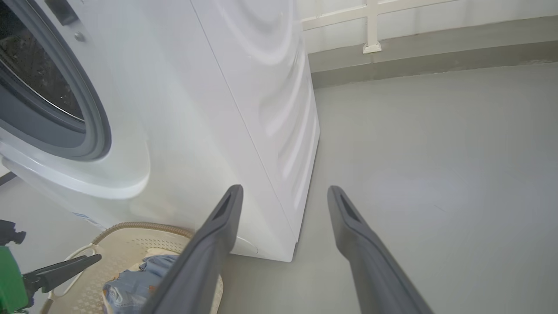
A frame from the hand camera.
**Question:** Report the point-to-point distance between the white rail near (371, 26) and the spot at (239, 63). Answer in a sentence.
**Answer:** It's about 86.7 centimetres.

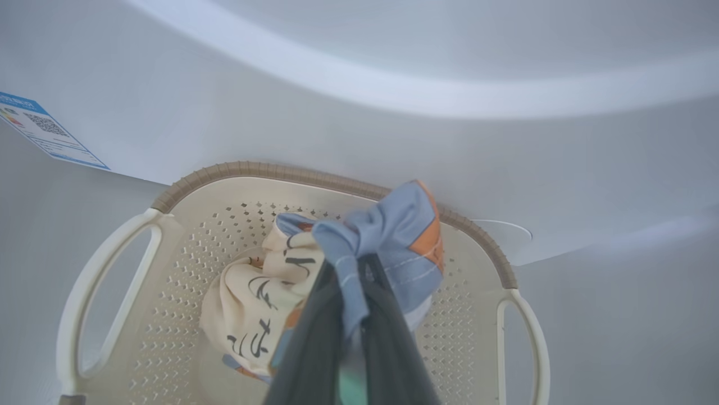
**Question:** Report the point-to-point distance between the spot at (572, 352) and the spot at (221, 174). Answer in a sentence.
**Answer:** It's about 52.7 centimetres.

